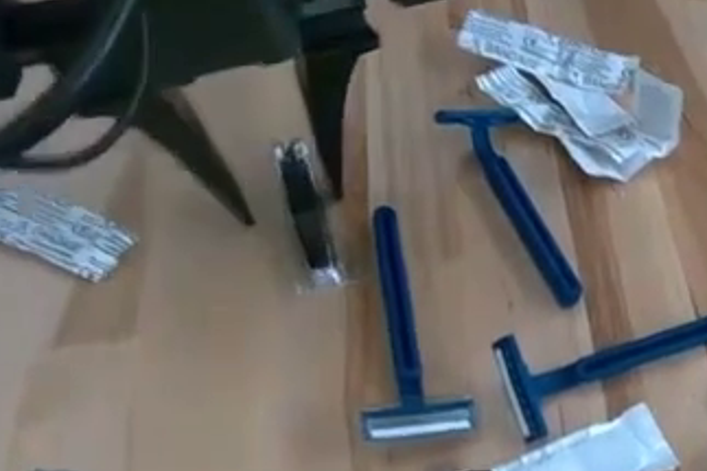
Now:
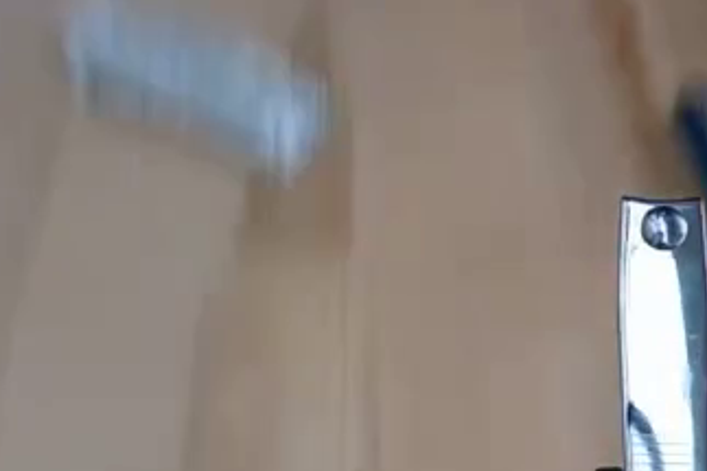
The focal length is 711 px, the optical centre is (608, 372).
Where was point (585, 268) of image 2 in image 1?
[298, 338]
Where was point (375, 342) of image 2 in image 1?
[148, 396]
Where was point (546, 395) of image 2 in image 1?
[254, 426]
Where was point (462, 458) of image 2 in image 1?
[192, 469]
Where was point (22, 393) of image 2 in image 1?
out of view
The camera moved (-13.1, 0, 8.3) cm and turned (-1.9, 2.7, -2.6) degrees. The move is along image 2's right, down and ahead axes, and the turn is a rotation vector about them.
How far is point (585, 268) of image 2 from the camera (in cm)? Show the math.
Match in image 1: (298, 338)
Lens distortion: small
Without the rotation = (298, 338) rotated by (1.9, -2.7, 2.6) degrees = (259, 298)
Parallax in x = 259 - 585 = -326 px
Pixels from centre = 259 - 608 = -349 px
Depth = (focal length * move right - pixels from centre * move ahead) / parallax = (711 * (-13.1) - (-349) * 8.3) / (-326) = (-9314.1 - (-2896.7)) / (-326) = -6417.4 / (-326) = 19.7 cm
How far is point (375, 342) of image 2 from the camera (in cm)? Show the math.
Match in image 1: (148, 396)
Lens distortion: small
Without the rotation = (148, 396) rotated by (1.9, -2.7, 2.6) degrees = (99, 350)
Parallax in x = 99 - 375 = -276 px
Pixels from centre = 99 - 608 = -509 px
Depth = (focal length * move right - pixels from centre * move ahead) / parallax = (711 * (-13.1) - (-509) * 8.3) / (-276) = (-9314.1 - (-4224.7)) / (-276) = -5089.4 / (-276) = 18.4 cm
